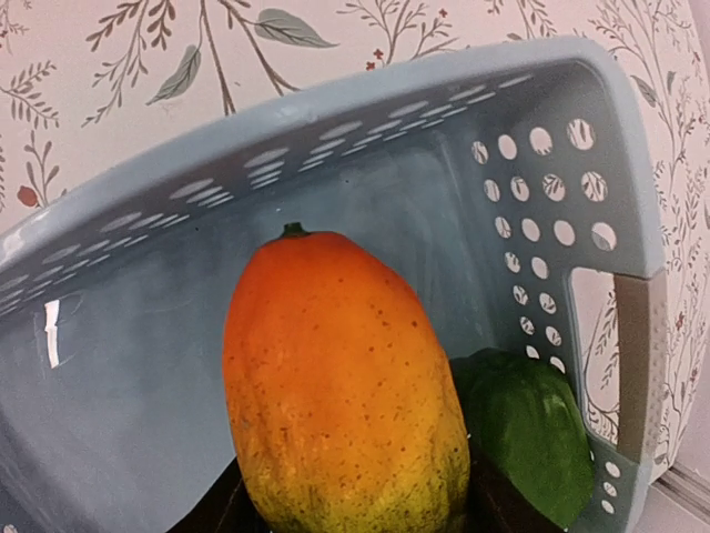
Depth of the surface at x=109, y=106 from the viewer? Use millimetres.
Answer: 112 mm
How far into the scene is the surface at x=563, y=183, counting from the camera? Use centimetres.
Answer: 9.8 cm
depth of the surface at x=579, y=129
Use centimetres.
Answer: 8.3 cm
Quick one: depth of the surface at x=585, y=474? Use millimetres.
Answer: 120 mm
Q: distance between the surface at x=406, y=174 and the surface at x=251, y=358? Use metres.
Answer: 0.101 m
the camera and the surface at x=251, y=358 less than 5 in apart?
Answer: yes
